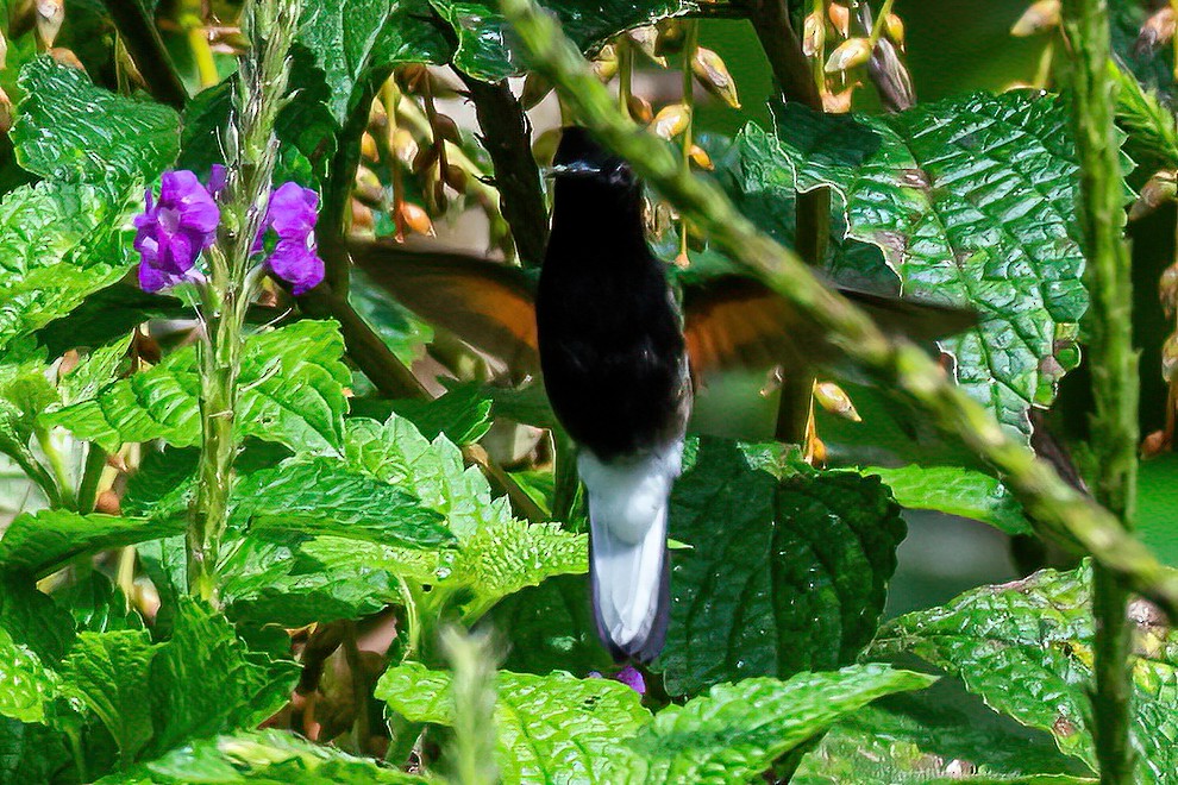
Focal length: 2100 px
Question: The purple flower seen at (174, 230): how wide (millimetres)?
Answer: 11 mm.

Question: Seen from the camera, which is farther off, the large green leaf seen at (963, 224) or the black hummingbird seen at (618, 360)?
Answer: The black hummingbird.

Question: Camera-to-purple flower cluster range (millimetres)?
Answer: 275 mm.

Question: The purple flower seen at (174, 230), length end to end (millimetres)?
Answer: 16 mm.

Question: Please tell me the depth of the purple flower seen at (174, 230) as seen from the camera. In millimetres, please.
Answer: 275 mm.

